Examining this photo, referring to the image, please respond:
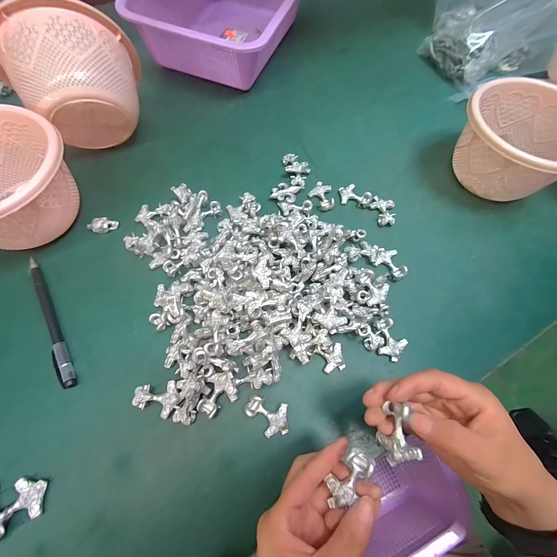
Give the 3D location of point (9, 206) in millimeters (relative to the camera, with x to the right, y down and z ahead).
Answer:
(-240, -64, 249)

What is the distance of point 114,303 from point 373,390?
26.5cm

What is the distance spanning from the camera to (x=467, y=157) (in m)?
0.34

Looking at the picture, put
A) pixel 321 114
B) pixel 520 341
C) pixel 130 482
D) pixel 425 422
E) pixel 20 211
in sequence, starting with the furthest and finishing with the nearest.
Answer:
1. pixel 321 114
2. pixel 520 341
3. pixel 20 211
4. pixel 130 482
5. pixel 425 422

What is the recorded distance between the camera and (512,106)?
352 millimetres

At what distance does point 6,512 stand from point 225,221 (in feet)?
1.00

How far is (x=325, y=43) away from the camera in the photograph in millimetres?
547

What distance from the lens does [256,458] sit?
242 millimetres

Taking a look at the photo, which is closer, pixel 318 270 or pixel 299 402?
pixel 299 402

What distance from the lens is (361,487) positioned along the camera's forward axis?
188 mm

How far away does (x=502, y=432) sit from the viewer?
0.579 ft

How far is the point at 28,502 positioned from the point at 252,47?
540 mm

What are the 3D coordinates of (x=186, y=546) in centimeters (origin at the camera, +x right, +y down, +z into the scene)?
(-7.1, 20.8, 21.6)

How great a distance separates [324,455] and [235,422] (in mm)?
92

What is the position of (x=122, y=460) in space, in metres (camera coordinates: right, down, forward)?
(-0.133, 0.155, 0.237)

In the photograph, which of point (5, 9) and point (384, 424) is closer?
point (384, 424)

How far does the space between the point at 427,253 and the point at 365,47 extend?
458 millimetres

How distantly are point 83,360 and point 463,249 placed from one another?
43.7 cm

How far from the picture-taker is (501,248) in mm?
340

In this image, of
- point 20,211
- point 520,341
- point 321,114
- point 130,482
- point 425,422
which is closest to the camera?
point 425,422

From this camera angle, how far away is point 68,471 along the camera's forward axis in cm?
23.4

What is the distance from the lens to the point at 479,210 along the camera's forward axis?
368 millimetres

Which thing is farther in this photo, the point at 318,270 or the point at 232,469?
the point at 318,270
